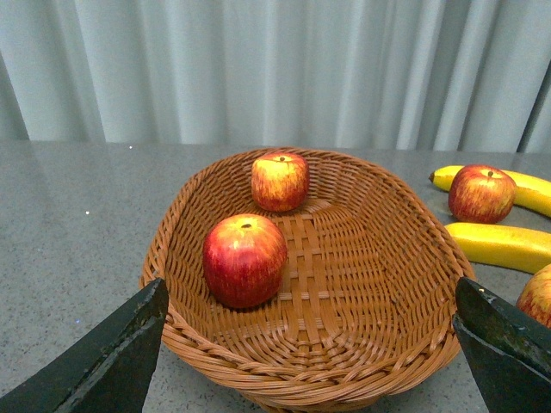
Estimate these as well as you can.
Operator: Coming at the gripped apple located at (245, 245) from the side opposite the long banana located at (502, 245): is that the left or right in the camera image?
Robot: left
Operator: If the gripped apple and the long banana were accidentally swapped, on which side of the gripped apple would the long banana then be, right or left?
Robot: left
